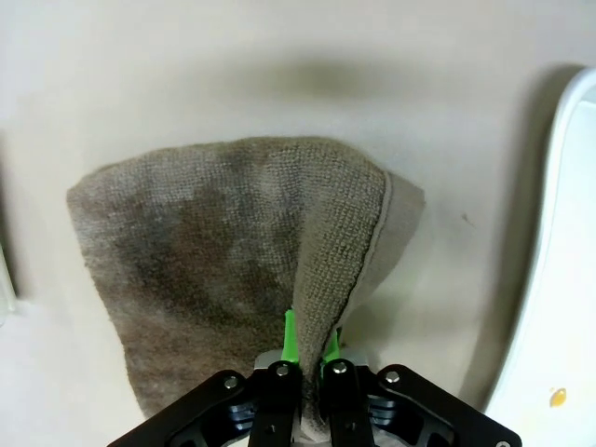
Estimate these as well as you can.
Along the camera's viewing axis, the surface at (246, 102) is 13.3 centimeters out.
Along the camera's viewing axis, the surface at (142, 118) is 13.6 centimeters out.
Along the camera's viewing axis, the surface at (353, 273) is 12.0 centimeters out.
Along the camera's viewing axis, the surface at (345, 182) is 12.2 centimeters out.
